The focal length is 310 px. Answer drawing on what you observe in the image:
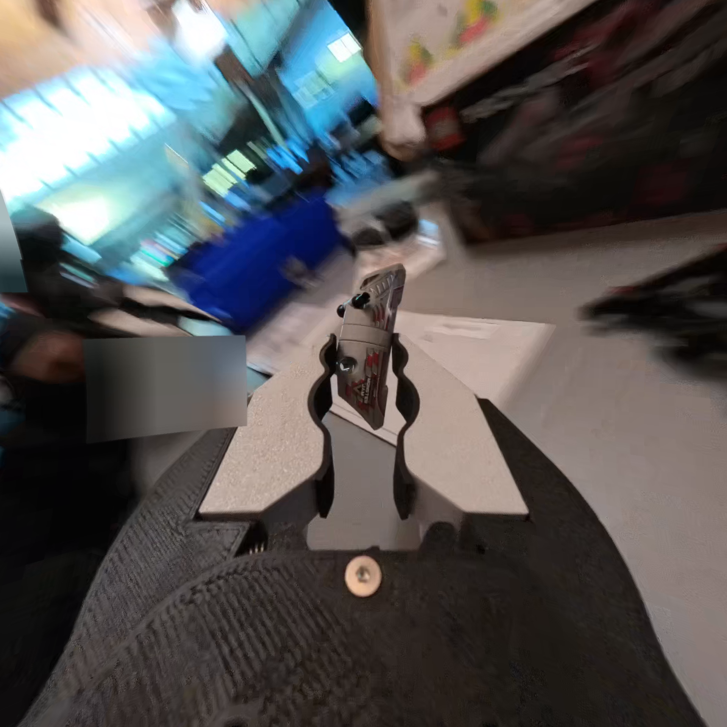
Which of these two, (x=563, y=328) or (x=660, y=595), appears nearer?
(x=660, y=595)

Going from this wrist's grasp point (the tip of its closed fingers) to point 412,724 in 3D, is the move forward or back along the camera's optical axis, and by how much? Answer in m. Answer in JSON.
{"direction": "back", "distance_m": 0.116}

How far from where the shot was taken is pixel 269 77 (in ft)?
14.12

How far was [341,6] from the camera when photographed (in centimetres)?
151.1

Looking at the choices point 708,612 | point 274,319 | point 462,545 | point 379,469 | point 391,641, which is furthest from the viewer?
point 274,319

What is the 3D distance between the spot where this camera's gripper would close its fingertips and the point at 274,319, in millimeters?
390

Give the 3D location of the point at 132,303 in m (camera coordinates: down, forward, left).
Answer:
(-0.071, 0.360, 0.273)

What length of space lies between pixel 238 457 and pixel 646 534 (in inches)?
6.07

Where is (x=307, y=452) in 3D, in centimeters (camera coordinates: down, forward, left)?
(2.2, 7.5, 1.4)

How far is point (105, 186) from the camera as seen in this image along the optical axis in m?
3.83

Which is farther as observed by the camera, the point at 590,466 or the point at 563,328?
the point at 563,328

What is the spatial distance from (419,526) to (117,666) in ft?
0.48

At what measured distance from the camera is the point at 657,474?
129 mm

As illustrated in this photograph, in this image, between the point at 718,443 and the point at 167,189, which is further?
the point at 167,189

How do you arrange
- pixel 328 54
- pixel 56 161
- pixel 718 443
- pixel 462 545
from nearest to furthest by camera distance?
pixel 462 545 → pixel 718 443 → pixel 56 161 → pixel 328 54

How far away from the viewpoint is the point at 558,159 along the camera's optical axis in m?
0.24

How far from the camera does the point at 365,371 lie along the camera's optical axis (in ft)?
0.45

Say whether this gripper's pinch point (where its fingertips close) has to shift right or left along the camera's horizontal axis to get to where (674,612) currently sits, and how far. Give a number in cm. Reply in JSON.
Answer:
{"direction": "right", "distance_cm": 10.5}

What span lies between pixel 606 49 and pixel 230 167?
5.22m

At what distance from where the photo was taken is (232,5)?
155.52 inches

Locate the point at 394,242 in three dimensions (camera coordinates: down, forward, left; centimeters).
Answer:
(-18.9, 47.6, -4.9)

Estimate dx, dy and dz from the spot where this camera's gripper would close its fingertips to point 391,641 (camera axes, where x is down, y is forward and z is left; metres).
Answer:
(0.053, -0.110, -0.004)

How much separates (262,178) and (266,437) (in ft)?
16.62

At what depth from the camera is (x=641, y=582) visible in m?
0.11

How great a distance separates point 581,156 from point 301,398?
28.1cm

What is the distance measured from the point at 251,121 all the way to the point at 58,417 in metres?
5.47

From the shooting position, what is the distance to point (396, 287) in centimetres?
14.9
